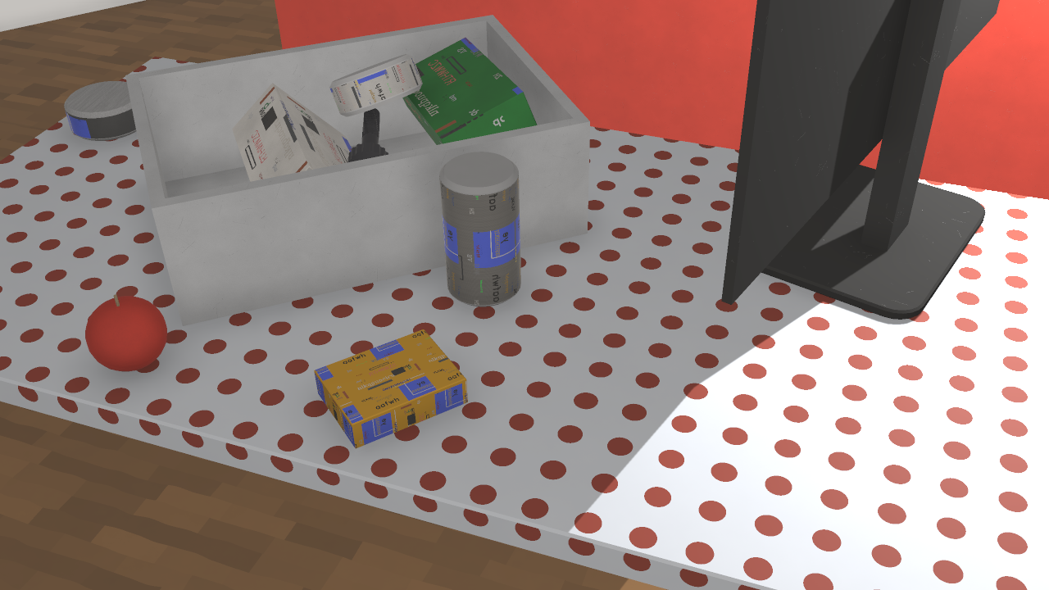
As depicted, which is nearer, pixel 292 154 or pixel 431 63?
pixel 292 154

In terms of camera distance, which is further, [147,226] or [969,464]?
[147,226]

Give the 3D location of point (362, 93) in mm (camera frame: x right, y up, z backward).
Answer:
(-150, 187, -1006)

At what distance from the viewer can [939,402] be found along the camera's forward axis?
84.2 centimetres

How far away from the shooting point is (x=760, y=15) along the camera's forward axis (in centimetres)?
63.2

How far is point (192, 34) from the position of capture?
125.19 inches

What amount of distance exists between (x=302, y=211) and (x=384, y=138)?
0.29 meters

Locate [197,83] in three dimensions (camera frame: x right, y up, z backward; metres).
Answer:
(-0.325, 0.209, -1.074)

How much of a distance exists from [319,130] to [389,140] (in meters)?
0.15

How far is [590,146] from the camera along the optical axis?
117.2 centimetres

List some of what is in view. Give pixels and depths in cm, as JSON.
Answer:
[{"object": "box", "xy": [390, 388], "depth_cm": 82.7}]

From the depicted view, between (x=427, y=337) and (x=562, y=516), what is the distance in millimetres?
200

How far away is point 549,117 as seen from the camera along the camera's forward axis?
1030 millimetres

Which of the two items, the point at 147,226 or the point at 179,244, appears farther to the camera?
the point at 147,226

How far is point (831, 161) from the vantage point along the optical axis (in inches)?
32.93

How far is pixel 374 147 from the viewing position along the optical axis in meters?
0.99

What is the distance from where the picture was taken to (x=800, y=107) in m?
0.73

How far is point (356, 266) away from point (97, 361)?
22.9 cm
